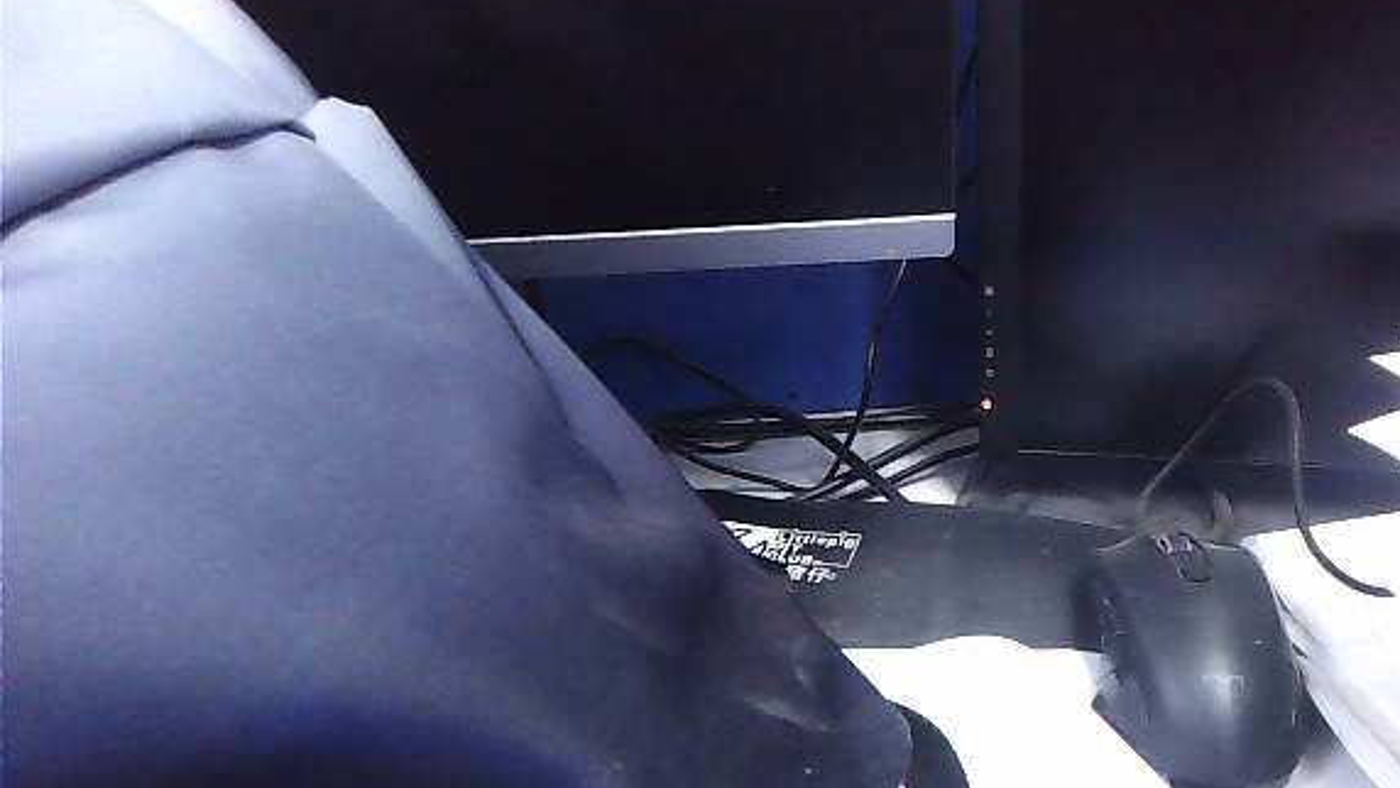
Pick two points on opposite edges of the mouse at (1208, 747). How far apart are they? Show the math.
Actual span: about 5.6 cm
Opposite edges: (1153, 769), (1306, 708)
Apparent span = sqrt((1306 - 1153)^2 + (769 - 708)^2) = 165 px
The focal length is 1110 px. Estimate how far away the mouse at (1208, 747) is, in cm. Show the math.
Depth = focal length * actual span / apparent span = 1110 * 5.6 / 165 = 37.7 cm
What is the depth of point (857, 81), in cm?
42.0
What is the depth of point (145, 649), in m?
0.144
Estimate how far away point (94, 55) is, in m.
0.203
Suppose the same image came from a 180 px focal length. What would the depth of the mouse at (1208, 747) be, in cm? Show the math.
Depth = focal length * actual span / apparent span = 180 * 5.6 / 165 = 6.1 cm
